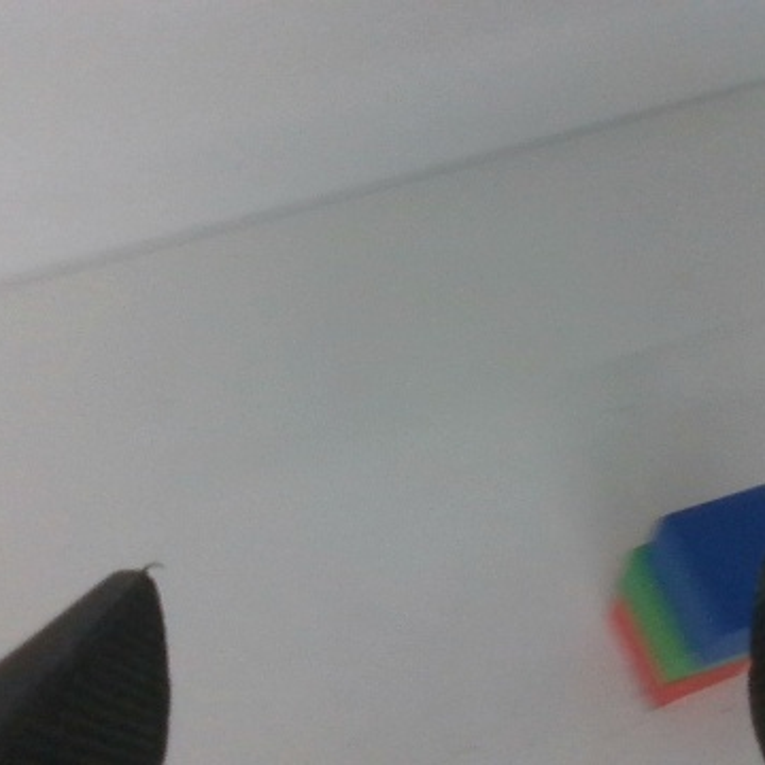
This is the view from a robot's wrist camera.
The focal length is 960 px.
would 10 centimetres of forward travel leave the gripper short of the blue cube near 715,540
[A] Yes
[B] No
[A] Yes
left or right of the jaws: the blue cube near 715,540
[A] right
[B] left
[A] right
